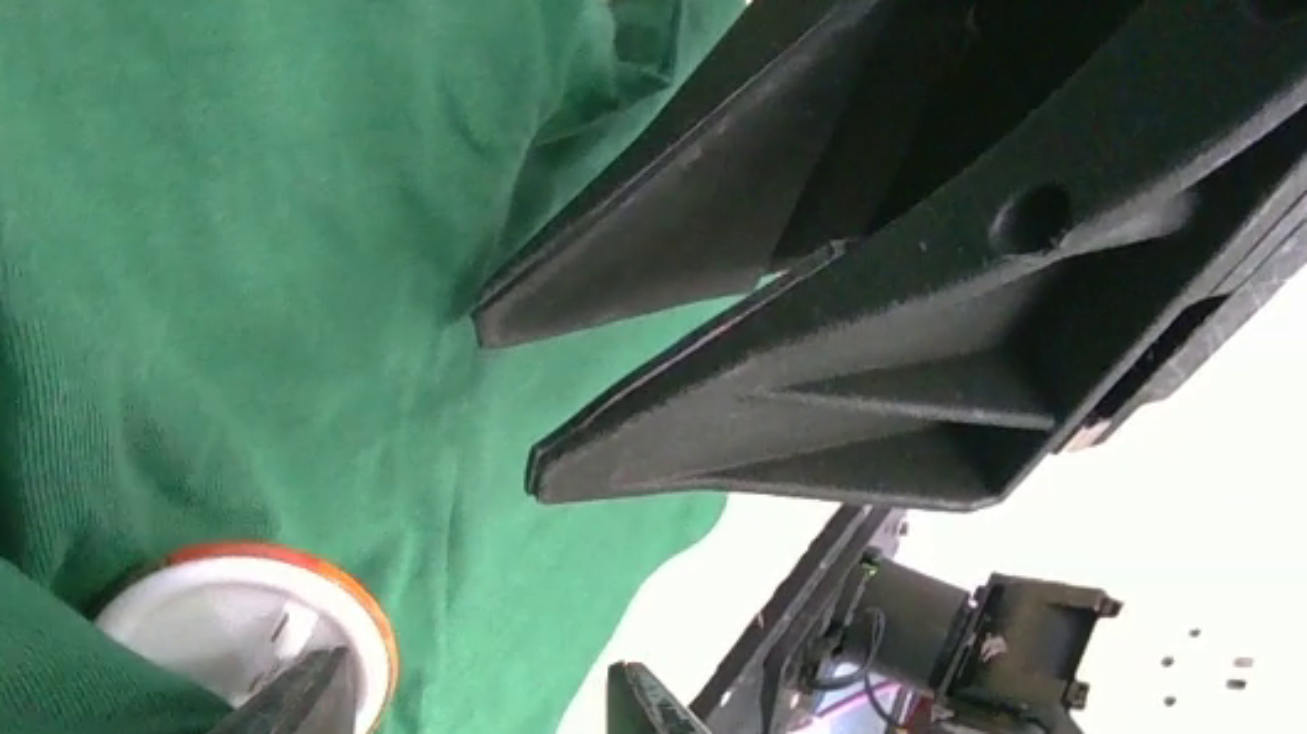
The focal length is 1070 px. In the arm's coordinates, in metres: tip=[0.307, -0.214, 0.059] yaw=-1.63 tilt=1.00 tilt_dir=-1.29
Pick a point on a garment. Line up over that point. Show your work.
Garment: at (6, 198)
Going straight down, the gripper lands at: (384, 628)
Offset right in the image: about -0.027 m
Offset up in the image: about 0.066 m
Image right, in the arm's axes = (cos(yaw), sin(yaw)) = (cos(-1.63), sin(-1.63)) = (-0.059, -0.998)
Image up, in the arm's axes = (-sin(yaw), cos(yaw)) = (0.998, -0.059)
Move = offset right * image right + offset up * image up = -0.027 * (-0.059, -0.998) + 0.066 * (0.998, -0.059) = (0.067, 0.023) m
Goal = tip + move = (0.307, -0.214) + (0.067, 0.023) = (0.374, -0.191) m
Distance to move = sqrt(0.067^2 + 0.023^2) = 0.071 m
Lined up before the move (within 0.02 m)? 0.071 >= 0.02, so no
